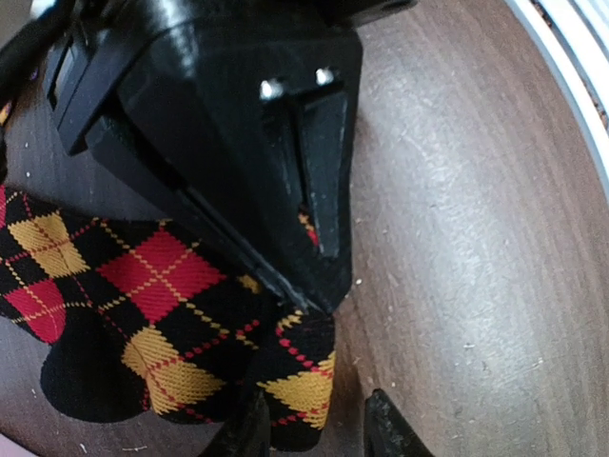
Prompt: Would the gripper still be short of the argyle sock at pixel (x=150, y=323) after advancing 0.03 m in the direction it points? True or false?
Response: false

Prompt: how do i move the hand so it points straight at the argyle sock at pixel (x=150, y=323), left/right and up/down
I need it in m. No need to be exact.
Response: 0.06 m left, 0.02 m up

